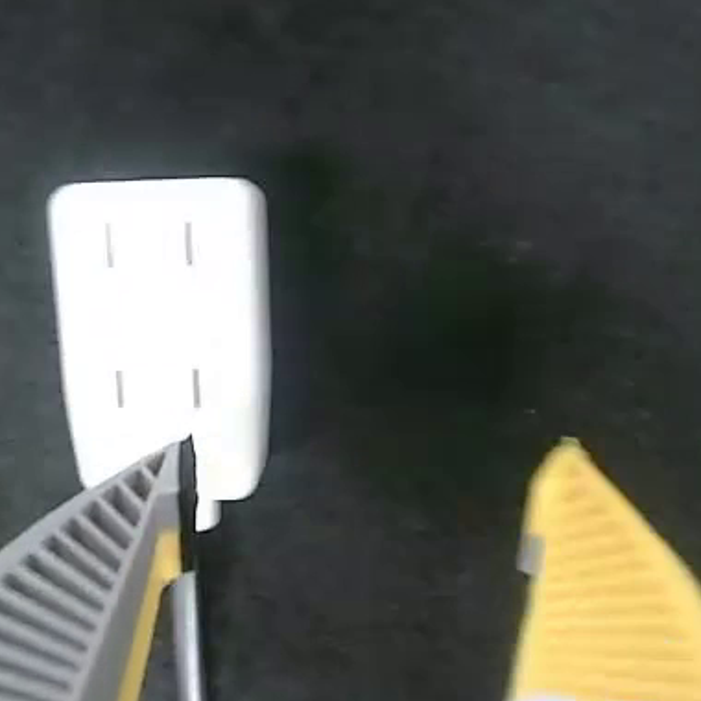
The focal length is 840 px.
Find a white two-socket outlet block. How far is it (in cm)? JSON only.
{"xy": [159, 257], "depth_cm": 13.0}
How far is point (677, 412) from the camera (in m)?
0.139
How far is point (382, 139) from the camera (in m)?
0.140
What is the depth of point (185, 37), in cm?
14.2
